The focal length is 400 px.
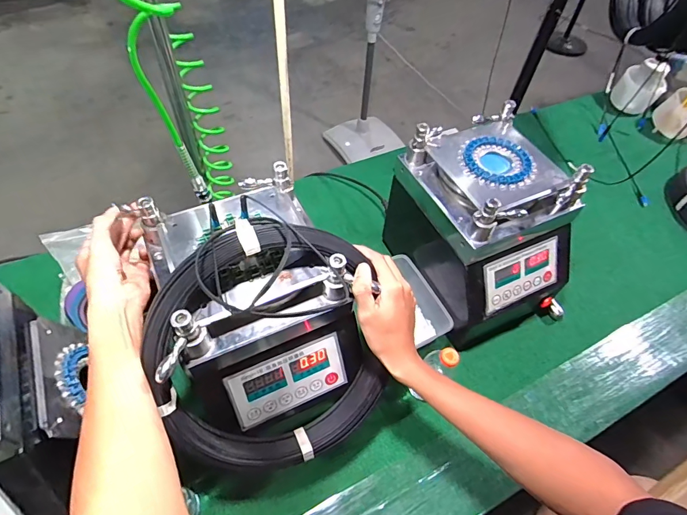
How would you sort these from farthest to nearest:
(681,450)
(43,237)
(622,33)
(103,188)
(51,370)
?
(103,188)
(681,450)
(622,33)
(43,237)
(51,370)

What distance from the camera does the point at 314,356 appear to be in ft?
1.743

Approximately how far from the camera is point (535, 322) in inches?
29.90

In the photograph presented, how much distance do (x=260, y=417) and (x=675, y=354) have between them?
0.765 m

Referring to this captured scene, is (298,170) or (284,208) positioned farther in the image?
(298,170)

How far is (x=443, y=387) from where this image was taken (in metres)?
0.448

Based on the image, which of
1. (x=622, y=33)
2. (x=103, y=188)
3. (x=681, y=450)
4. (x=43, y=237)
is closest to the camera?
(x=43, y=237)

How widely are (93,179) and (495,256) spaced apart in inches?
82.52

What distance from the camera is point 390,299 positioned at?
46.2 cm

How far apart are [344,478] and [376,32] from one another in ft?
6.071

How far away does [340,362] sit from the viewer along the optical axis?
550 millimetres

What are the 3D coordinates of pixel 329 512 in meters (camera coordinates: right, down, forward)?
(-0.020, 0.364, 0.558)

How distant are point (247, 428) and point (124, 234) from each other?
0.300m

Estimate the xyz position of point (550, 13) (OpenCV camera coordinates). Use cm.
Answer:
(51.2, -60.0, 98.6)

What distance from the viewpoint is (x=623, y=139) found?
114.5 cm

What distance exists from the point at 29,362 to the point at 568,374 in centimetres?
82.4

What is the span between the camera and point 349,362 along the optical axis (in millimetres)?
560

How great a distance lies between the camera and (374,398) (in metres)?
0.517

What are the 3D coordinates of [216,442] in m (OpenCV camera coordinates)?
(-0.149, 0.219, 0.467)

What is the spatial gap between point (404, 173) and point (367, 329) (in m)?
0.318

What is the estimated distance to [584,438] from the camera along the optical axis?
0.641 metres

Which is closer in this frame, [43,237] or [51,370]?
[51,370]

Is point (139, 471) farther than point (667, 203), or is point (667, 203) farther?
point (667, 203)
